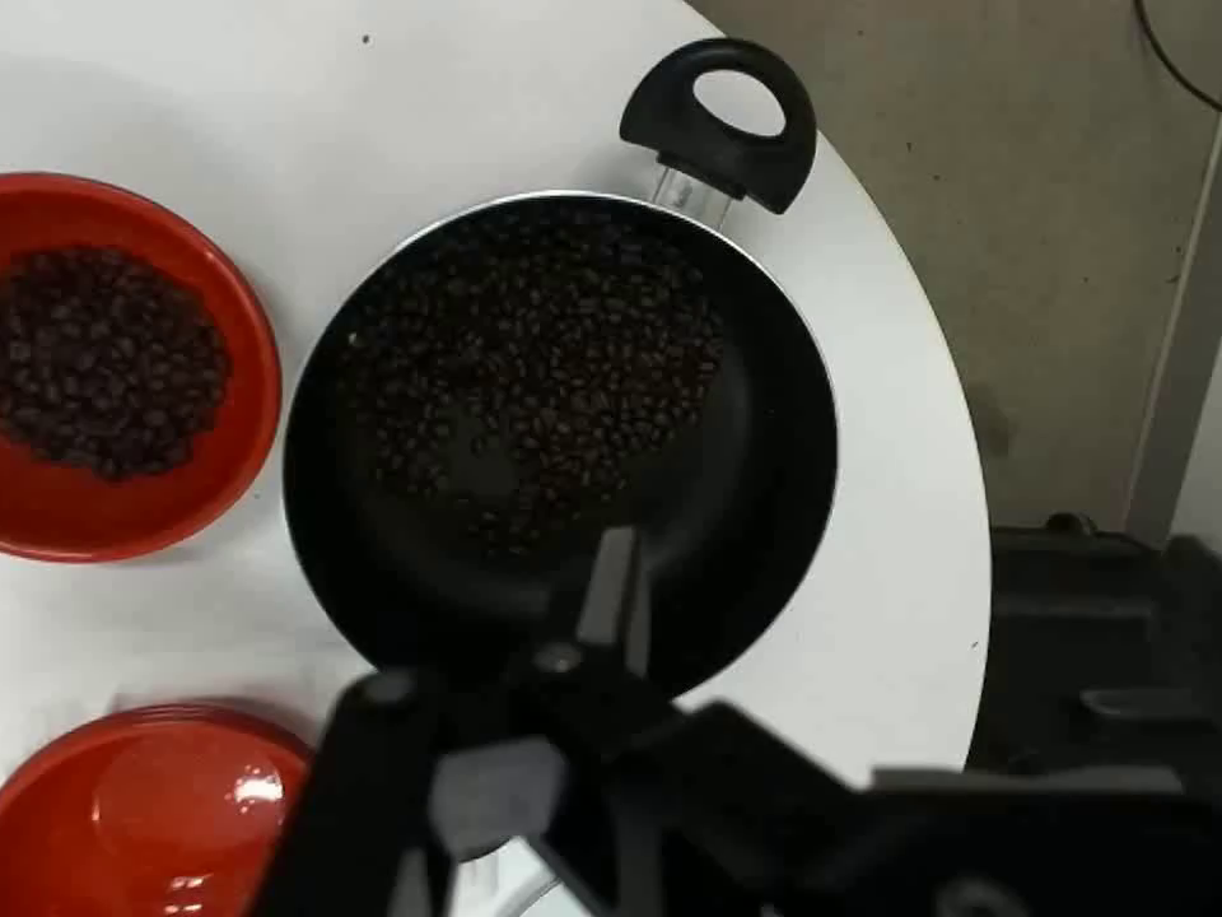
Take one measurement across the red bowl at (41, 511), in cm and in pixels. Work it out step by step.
Physical span ≈ 16.0 cm
Opposite edges: (94, 181), (94, 561)
Span in the image = 561 − 181 = 380 px
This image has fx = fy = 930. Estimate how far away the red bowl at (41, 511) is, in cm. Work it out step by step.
Depth = focal length × physical span ÷ span in the image = 930 × 16.0 ÷ 380 = 39.2 cm
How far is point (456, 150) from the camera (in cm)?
45.4
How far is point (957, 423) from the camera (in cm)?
57.3
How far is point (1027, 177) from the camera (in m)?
1.416
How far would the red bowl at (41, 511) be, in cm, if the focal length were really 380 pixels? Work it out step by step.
Depth = focal length × physical span ÷ span in the image = 380 × 16.0 ÷ 380 = 16.0 cm
